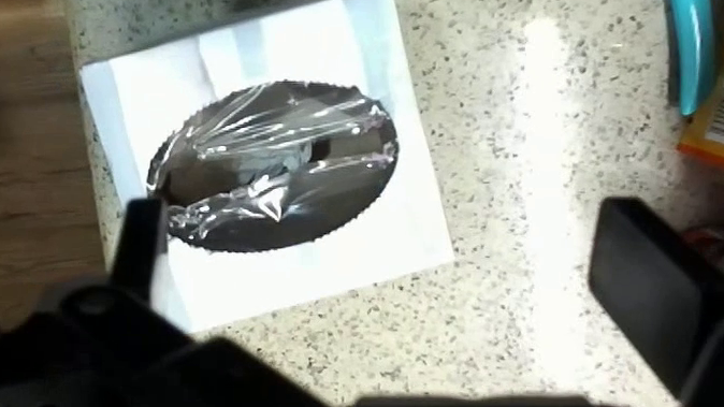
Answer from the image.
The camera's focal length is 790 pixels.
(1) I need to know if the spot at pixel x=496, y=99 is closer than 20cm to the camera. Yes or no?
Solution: no
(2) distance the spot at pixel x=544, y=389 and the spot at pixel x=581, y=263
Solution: 8.0cm
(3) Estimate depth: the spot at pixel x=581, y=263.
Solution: 47.4cm
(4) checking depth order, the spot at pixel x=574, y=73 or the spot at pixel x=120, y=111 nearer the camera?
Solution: the spot at pixel x=120, y=111
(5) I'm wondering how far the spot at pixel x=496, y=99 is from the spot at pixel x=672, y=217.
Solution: 12.1cm
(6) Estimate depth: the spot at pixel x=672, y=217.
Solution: 47.2cm
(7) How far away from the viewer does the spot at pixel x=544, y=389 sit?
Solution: 49.3cm
